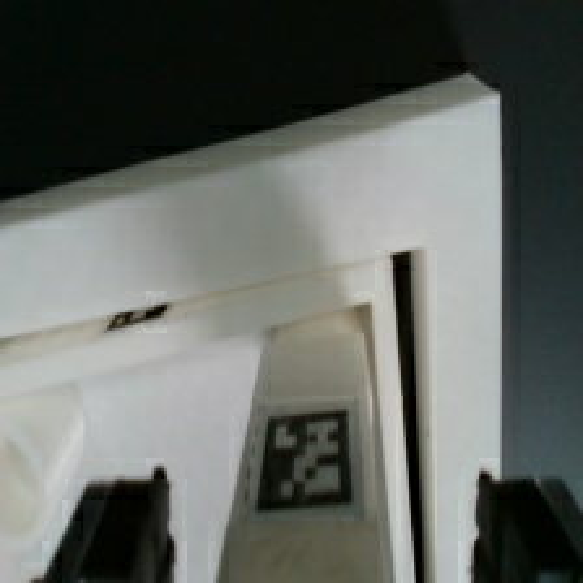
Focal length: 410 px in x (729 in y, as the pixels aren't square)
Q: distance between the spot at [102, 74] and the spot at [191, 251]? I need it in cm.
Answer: 5.1 centimeters
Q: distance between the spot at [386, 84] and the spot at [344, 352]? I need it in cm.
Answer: 5.1 centimeters
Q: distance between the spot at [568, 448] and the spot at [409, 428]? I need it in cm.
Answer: 6.4 centimeters
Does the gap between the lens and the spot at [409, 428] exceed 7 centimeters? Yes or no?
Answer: yes
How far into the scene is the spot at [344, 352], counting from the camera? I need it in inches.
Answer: 4.7 inches
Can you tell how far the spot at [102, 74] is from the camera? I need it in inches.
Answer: 5.4 inches
